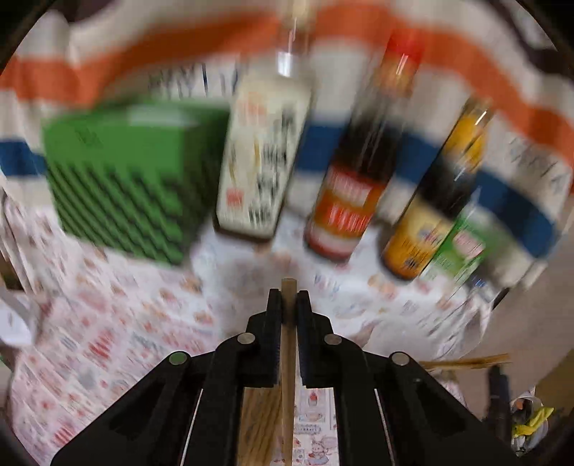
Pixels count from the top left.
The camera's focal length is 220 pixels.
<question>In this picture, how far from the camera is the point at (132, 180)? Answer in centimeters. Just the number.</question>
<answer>13.7</answer>
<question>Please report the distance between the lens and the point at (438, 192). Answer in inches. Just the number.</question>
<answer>7.4</answer>
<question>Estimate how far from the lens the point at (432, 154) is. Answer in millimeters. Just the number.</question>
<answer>181</answer>
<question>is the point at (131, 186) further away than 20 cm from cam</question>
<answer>No</answer>
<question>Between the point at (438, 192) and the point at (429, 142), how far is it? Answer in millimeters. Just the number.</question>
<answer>54</answer>
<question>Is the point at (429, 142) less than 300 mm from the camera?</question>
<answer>Yes</answer>
